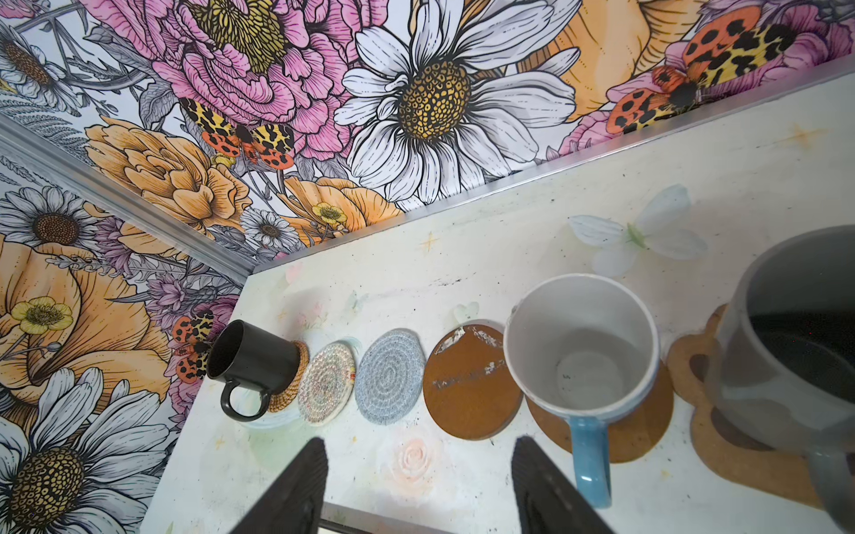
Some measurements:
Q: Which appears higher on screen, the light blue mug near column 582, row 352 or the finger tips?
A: In the picture, the light blue mug near column 582, row 352 appears higher than the finger tips.
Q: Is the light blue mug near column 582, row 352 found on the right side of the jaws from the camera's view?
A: Yes
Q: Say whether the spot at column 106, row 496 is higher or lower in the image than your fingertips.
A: In the image, the spot at column 106, row 496 appears lower than the fingertips.
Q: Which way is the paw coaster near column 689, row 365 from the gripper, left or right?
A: That's right.
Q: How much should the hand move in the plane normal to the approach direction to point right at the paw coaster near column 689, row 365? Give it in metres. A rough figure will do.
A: The in-plane displacement from the gripper axis to the paw coaster near column 689, row 365 amounts to 0.21 metres right and 0.07 metres down.
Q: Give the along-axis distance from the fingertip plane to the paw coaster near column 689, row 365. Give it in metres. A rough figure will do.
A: Approximately 0.11 metres.
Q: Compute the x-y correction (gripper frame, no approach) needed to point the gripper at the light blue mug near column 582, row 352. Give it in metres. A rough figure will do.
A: It's 0.14 metres right and 0.08 metres down in the gripper's frame.
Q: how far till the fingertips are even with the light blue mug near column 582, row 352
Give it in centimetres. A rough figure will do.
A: The light blue mug near column 582, row 352: 14 centimetres.
